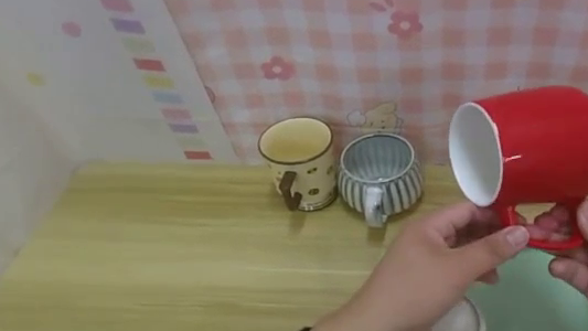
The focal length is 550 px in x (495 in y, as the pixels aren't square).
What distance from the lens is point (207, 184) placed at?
2.391 feet

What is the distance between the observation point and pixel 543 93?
0.340 m

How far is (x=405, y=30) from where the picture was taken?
1.783 ft

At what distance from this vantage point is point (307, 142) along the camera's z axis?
62.1cm

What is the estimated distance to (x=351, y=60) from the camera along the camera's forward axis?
0.594 m

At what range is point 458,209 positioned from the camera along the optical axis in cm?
37.6

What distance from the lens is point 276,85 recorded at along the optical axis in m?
0.653
